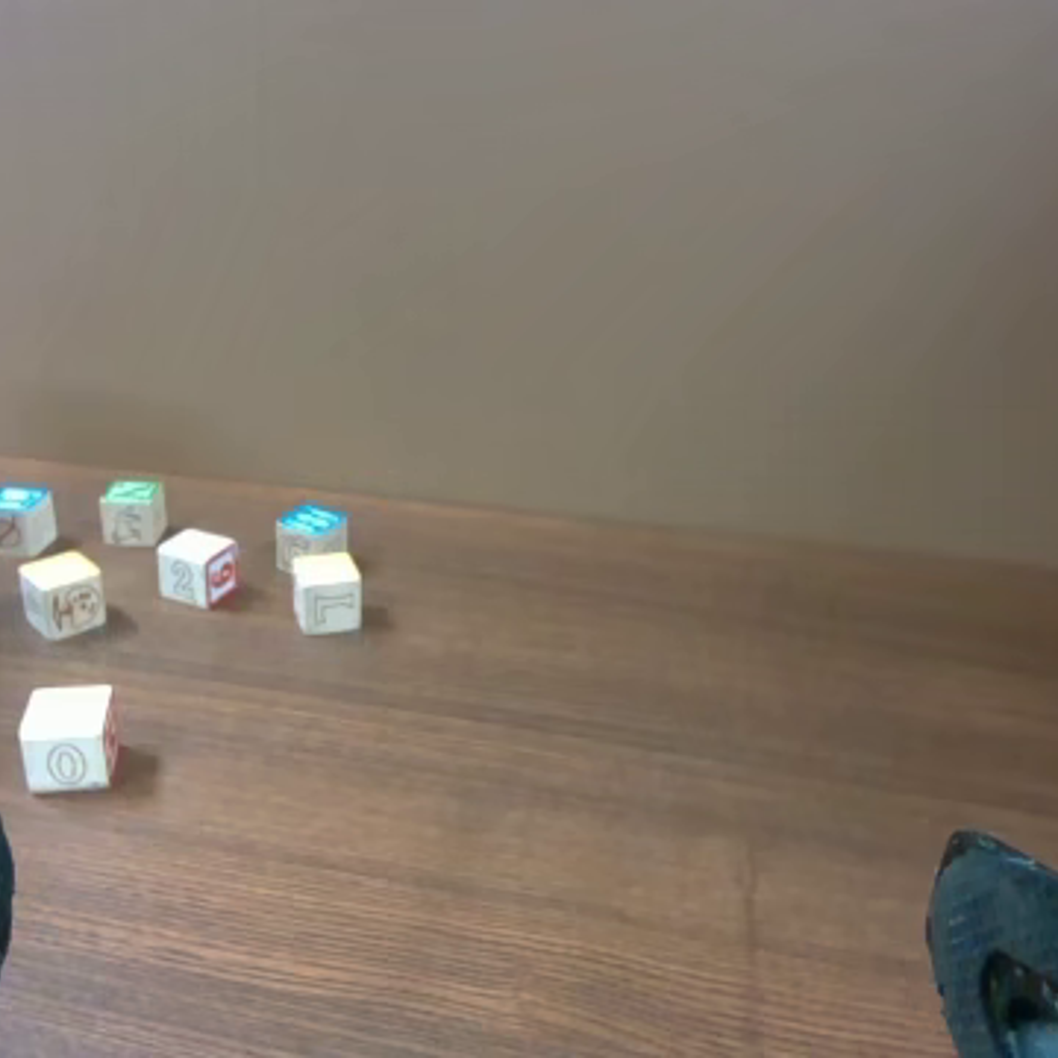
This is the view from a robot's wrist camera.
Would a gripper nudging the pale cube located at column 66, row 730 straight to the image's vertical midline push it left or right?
right

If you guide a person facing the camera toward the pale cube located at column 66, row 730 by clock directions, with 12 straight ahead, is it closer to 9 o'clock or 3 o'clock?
3 o'clock

